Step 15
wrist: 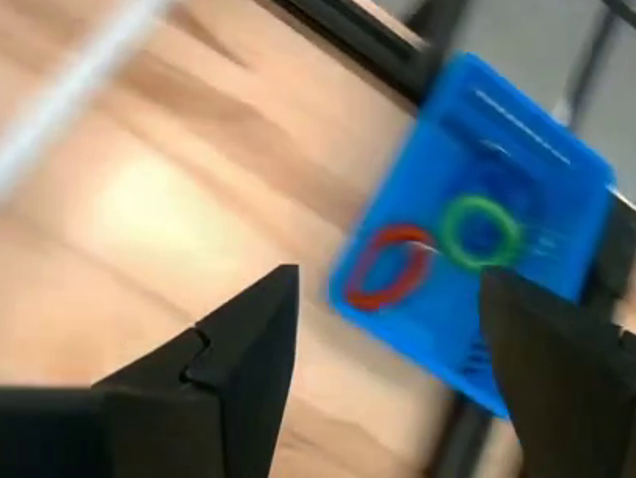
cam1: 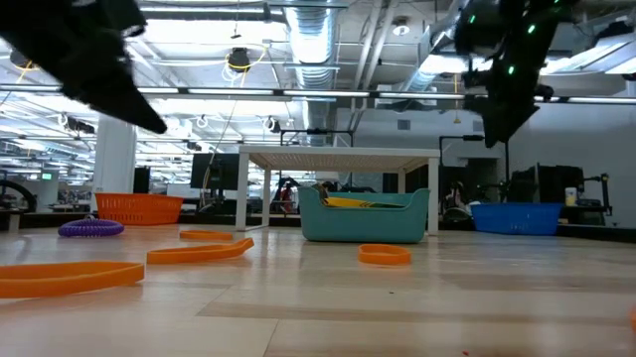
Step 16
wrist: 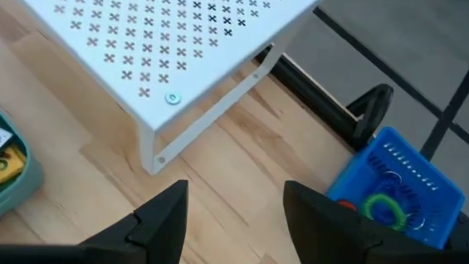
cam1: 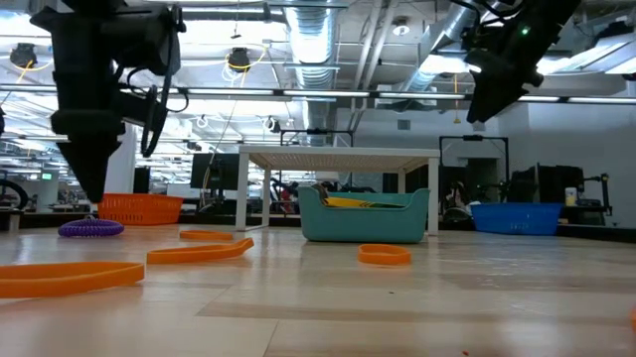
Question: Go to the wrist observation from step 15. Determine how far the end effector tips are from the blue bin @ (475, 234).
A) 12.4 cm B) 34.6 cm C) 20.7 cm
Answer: C

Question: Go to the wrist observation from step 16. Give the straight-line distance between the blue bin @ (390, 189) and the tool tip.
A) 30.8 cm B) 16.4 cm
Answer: A

